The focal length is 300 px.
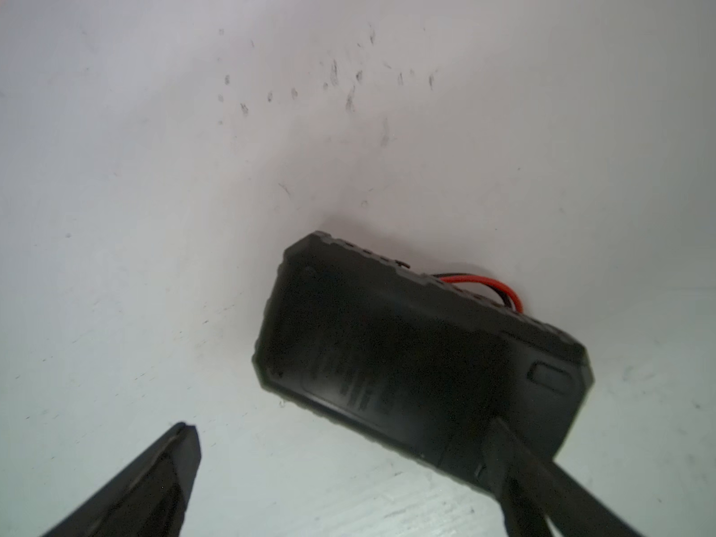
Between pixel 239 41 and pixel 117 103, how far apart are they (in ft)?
0.323

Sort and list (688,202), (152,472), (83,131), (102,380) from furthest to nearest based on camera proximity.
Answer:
(83,131), (102,380), (688,202), (152,472)

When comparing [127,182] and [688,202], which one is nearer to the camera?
[688,202]

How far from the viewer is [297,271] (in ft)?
0.394

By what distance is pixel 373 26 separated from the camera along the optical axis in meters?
0.173

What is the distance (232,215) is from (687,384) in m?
0.226

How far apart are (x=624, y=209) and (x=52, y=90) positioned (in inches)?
14.70

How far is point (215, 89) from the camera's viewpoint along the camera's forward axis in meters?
0.188

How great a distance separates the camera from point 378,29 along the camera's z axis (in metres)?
0.173

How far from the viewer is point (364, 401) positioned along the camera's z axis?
0.398ft

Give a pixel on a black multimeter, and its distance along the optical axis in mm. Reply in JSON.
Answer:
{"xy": [395, 353], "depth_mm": 119}

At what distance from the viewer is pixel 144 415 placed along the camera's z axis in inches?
6.81

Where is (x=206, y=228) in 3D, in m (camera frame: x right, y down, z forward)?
(-0.093, -0.023, 0.179)

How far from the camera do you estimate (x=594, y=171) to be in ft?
0.479

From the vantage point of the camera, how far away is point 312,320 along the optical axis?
0.121 metres

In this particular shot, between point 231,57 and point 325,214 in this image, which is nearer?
point 325,214

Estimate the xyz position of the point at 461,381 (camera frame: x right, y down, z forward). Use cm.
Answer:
(3.8, 4.0, 11.6)

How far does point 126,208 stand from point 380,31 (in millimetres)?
190
